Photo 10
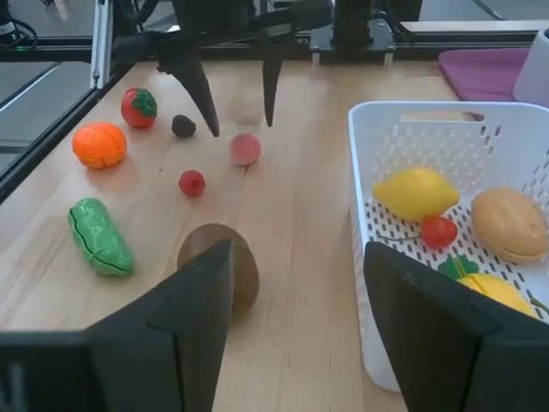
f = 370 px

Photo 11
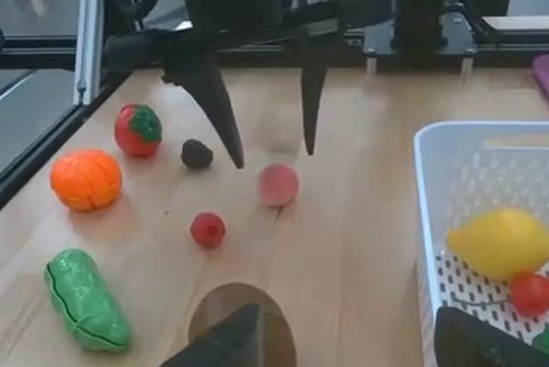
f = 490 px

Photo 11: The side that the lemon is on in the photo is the right.
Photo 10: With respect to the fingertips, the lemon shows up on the right side of the frame.
